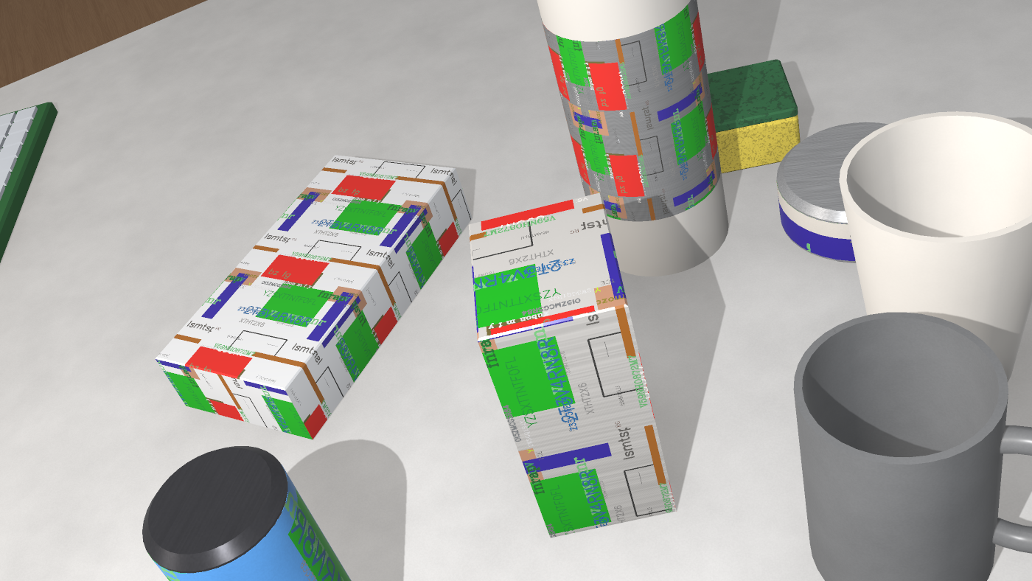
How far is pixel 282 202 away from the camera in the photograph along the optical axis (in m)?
0.755

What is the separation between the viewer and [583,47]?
20.52 inches

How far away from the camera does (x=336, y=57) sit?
891mm

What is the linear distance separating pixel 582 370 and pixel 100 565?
284mm

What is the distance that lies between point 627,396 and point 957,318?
140 millimetres

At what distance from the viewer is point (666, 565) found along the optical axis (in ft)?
1.563

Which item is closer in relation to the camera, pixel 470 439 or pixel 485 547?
pixel 485 547

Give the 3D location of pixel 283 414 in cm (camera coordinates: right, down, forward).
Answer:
(-12.1, 6.5, 57.6)

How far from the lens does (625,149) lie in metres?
0.555

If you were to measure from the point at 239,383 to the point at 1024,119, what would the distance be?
464 millimetres

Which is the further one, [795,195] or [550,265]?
[795,195]

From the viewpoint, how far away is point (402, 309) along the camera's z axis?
637 mm

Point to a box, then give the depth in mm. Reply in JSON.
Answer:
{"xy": [568, 365], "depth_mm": 429}

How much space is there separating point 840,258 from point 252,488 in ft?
1.109

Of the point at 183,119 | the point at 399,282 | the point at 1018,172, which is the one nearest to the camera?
the point at 1018,172

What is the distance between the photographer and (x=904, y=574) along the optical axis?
413 mm

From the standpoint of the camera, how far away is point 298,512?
1.280 ft

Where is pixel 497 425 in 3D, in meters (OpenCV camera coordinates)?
(-0.009, 0.068, 0.559)
